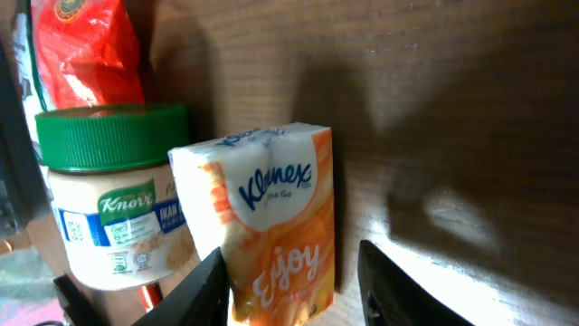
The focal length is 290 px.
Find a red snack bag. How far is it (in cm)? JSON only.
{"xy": [87, 42], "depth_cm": 15.0}
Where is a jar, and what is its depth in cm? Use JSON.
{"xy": [121, 225], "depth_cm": 12.7}
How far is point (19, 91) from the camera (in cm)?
44.7
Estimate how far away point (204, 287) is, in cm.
7.0
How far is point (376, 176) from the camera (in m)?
0.101
